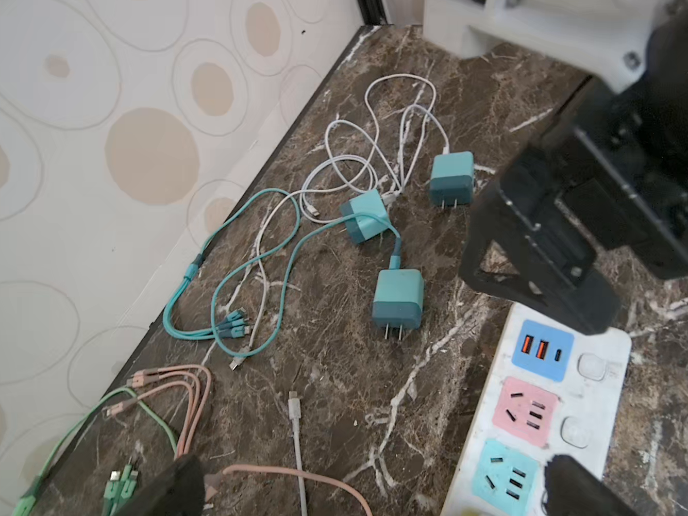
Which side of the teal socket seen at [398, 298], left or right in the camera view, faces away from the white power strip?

Left.

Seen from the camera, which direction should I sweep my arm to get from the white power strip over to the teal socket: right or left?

Left.

